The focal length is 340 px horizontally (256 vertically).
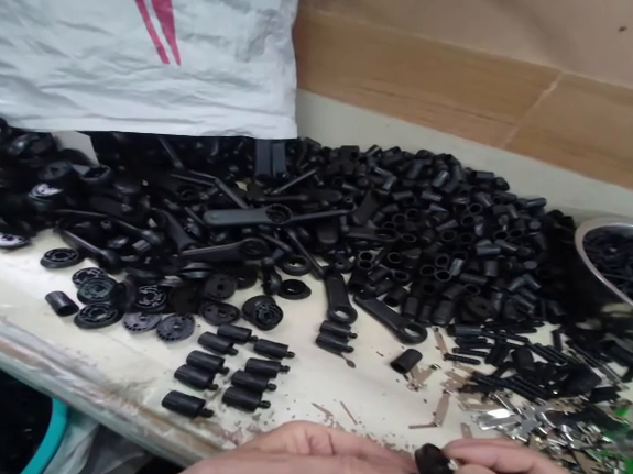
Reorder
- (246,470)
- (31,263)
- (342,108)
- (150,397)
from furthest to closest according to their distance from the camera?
(342,108), (31,263), (150,397), (246,470)

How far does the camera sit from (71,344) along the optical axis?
268 millimetres

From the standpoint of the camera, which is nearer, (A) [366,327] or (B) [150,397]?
(B) [150,397]

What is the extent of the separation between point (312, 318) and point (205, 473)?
0.217 metres

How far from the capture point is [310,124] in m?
0.657

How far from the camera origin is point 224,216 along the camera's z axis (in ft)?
1.193

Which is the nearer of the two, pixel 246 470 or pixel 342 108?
pixel 246 470

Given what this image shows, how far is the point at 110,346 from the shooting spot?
273 mm

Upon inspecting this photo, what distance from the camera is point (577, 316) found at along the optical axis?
0.415 m

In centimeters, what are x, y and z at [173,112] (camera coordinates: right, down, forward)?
(-15.9, -17.4, 41.3)

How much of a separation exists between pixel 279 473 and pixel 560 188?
59.3 cm

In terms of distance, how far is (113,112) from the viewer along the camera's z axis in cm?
39.3

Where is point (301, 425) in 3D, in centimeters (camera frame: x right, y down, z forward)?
(-0.9, 15.0, 18.0)

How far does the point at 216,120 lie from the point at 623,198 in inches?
21.88

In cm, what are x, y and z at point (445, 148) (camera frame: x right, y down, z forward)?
(19.1, -16.6, 57.5)

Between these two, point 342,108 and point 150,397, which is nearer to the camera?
point 150,397

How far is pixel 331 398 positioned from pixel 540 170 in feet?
1.664

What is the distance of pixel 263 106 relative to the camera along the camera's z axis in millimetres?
463

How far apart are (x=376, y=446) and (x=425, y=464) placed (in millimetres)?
34

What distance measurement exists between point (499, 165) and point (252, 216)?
15.49 inches

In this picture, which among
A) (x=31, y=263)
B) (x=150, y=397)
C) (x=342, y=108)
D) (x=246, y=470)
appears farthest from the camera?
(x=342, y=108)

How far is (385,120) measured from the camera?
0.595m

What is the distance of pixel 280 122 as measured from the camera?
49.0cm
